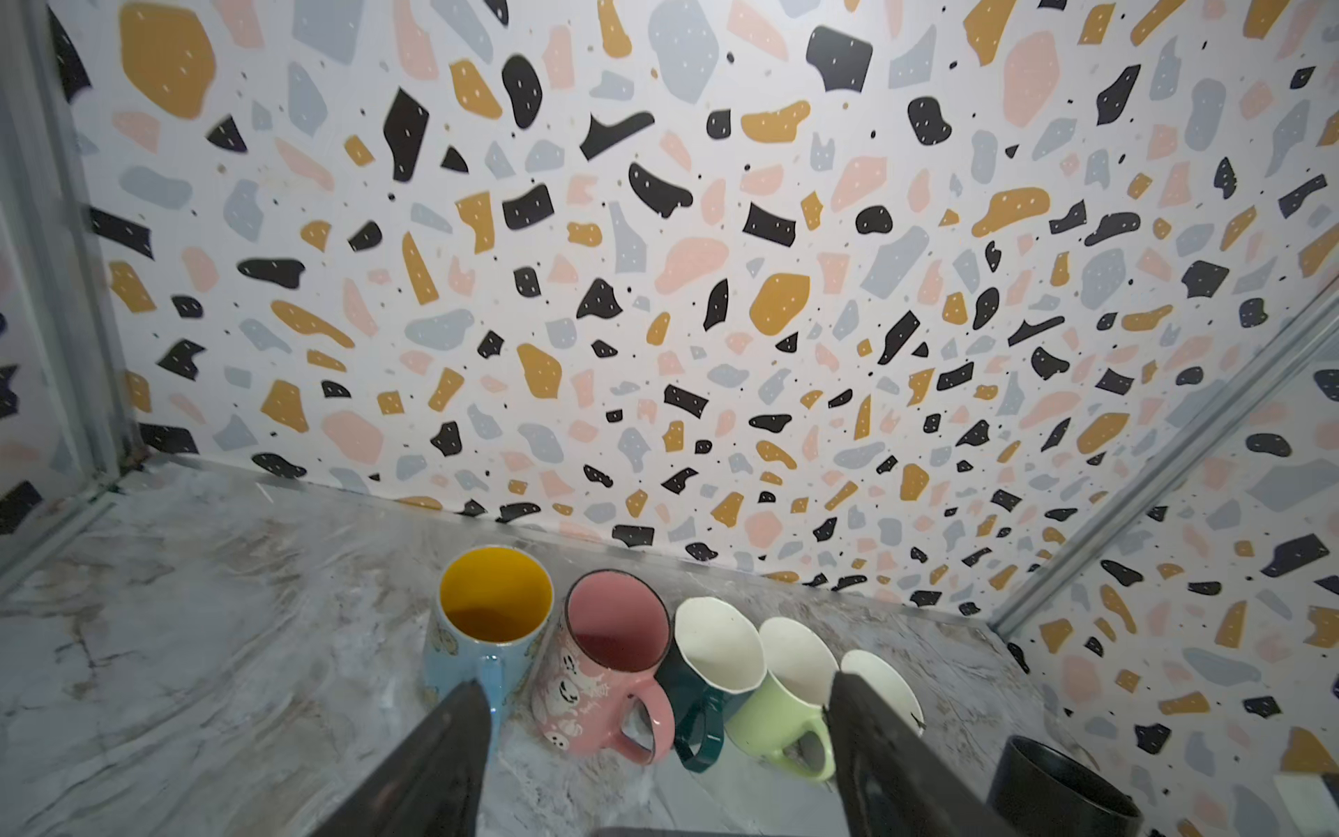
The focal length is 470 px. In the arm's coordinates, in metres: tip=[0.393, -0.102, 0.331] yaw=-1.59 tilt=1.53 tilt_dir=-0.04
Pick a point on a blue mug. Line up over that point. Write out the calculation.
Blue mug: at (493, 616)
Where the gripper would land: below the picture
Gap right in the picture ≈ -0.045 m
Gap up in the picture ≈ 0.220 m
Picture right, in the arm's axes = (cos(yaw), sin(yaw)) = (cos(-1.59), sin(-1.59)) = (-0.019, -1.000)
Picture up, in the arm's axes = (-sin(yaw), cos(yaw)) = (1.000, -0.019)
Move = gap right * picture right + gap up * picture up = -0.045 * (-0.019, -1.000) + 0.220 * (1.000, -0.019) = (0.221, 0.041) m
New position = tip + move = (0.393, -0.102) + (0.221, 0.041) = (0.614, -0.061) m
Distance to move = sqrt(0.221^2 + 0.041^2) = 0.225 m
Lined up to begin with (within 0.02 m)? 0.225 >= 0.02, so no
